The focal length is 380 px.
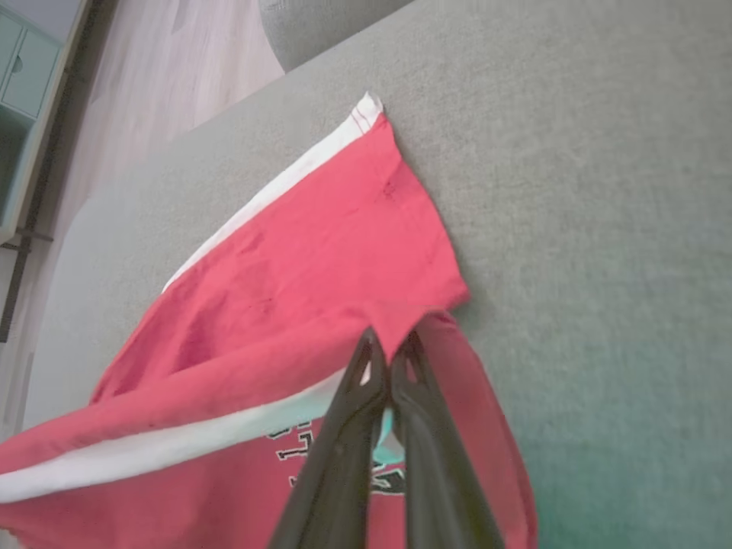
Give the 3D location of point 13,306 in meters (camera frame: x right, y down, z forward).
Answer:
(-1.752, 0.160, 1.876)

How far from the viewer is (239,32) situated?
1.246 meters

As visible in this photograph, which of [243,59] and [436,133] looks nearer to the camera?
[436,133]

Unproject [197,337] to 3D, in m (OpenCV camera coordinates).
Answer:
(-0.107, 0.040, 0.241)

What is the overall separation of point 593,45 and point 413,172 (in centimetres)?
9.2

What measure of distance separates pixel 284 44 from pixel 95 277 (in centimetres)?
36.1

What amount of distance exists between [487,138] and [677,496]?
155 mm

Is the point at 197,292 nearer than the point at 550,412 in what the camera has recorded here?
No

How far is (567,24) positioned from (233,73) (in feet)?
4.074

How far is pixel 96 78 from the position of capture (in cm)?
206.3

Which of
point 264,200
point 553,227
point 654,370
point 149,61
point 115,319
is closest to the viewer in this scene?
point 654,370

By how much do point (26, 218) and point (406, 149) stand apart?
2277 millimetres

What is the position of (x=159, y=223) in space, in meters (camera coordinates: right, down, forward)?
(-0.187, -0.046, 0.352)

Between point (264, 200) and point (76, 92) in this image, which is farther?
point (76, 92)

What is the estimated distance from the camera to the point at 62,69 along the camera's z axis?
193.5 cm

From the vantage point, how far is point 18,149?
5.814 ft

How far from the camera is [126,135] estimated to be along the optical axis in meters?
1.582

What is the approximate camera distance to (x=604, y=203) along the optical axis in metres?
0.139

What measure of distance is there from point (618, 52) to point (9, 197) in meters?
2.338

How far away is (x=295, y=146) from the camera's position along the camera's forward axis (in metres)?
0.260

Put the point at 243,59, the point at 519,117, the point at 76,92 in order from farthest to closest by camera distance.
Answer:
the point at 76,92 > the point at 243,59 > the point at 519,117

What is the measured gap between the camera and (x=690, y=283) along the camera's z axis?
0.117 meters

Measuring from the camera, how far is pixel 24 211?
5.805 feet
